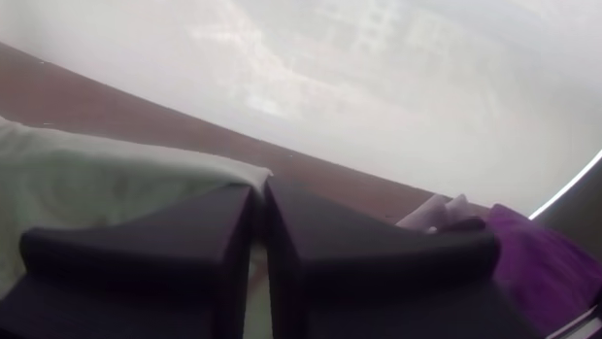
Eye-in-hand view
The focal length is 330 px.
Next, the distance between the spot at x=427, y=207 and the spot at x=206, y=128. Give it in centimeters.
=> Looks like 26.3 centimeters.
Next, the distance between the spot at x=334, y=47 and the spot at x=401, y=108. Give it in centimeters.
=> Looks like 14.5 centimeters.
Next, the distance between the spot at x=433, y=27 and the spot at x=456, y=88. Give it in centimeters.
=> Looks like 11.0 centimeters.
